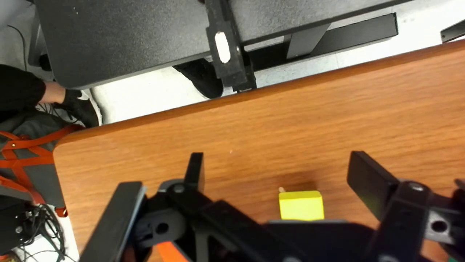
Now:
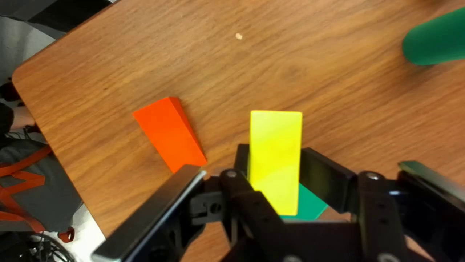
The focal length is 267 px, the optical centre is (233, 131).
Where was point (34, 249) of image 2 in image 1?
[30, 212]
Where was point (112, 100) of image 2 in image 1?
hidden
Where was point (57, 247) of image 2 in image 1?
[51, 217]
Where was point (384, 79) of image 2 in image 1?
out of view
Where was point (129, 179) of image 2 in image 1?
out of view
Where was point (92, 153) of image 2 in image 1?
hidden
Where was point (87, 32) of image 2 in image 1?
[133, 136]
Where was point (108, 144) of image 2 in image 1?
hidden
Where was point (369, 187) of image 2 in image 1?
on the gripper
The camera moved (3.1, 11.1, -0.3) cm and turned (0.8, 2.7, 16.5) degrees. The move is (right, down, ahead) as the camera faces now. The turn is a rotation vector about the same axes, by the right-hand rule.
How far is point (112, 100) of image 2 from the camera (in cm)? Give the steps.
Match in image 1: hidden, so can't triangulate
Depth by eye ≈ 22.1 cm
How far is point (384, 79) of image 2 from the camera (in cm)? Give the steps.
Match in image 1: out of view, so can't triangulate
Depth by eye ≈ 20.0 cm
